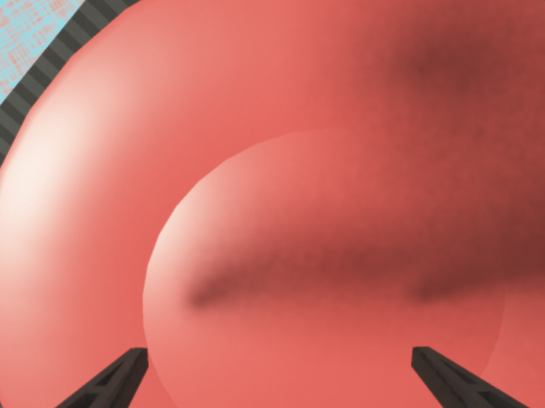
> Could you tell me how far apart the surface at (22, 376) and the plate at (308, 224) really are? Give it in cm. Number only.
12.6
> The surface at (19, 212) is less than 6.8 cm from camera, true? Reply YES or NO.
NO
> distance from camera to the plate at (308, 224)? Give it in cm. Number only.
14.0
